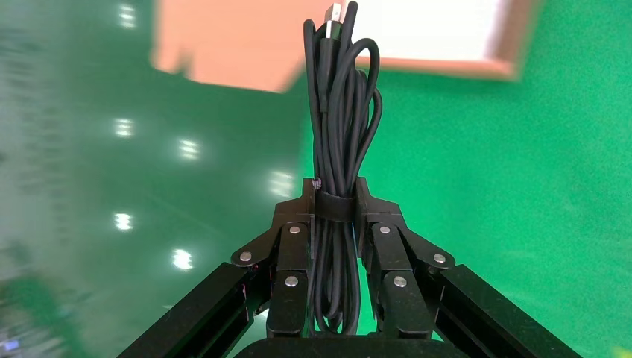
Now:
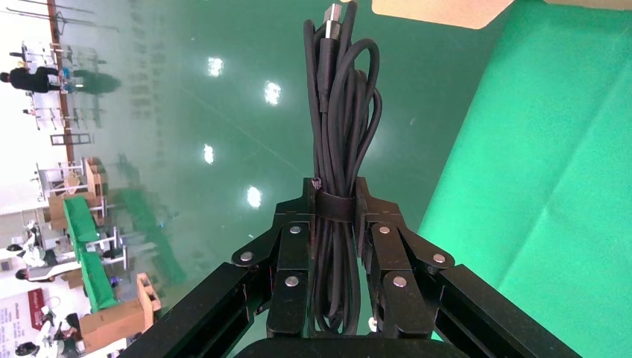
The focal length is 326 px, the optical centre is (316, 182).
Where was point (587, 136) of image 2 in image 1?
[389, 177]
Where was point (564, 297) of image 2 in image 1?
hidden
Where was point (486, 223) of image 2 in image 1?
hidden
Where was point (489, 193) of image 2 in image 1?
hidden
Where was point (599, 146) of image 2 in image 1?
[400, 186]
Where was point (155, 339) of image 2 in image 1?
on the gripper
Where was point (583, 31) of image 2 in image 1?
hidden
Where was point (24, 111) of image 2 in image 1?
out of view
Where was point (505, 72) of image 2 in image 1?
hidden
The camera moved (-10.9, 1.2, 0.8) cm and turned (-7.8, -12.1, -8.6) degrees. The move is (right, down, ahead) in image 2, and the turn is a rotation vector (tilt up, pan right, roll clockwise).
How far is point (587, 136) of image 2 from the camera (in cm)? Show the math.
Same point in image 1: (389, 177)
Lens distortion: small
Without the rotation = (389, 177) rotated by (7.8, 12.1, 8.6) degrees = (470, 148)
Disparity in x = 470 - 587 = -117 px
Pixels from centre = 470 - 316 = 154 px
Depth = (focal length * move right - pixels from centre * move ahead) / disparity = (326 * (-10.9) - 154 * 0.8) / (-117) = (-3553.4 - 123.2) / (-117) = -3676.6 / (-117) = 31.4 cm
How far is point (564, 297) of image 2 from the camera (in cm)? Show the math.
Same point in image 1: hidden, so can't triangulate
Depth: about 34.3 cm
